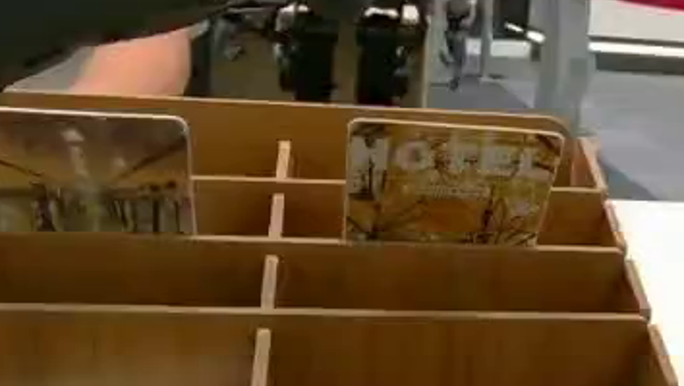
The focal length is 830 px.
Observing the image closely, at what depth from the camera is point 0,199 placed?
19.4 centimetres

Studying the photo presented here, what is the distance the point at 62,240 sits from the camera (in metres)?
0.198

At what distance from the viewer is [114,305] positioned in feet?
0.612

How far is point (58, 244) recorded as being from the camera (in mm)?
199

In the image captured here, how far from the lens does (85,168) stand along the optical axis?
0.619 ft

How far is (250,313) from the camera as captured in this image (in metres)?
0.184

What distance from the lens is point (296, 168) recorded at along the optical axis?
0.234m

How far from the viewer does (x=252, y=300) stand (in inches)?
7.93

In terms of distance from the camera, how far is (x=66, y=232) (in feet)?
0.653
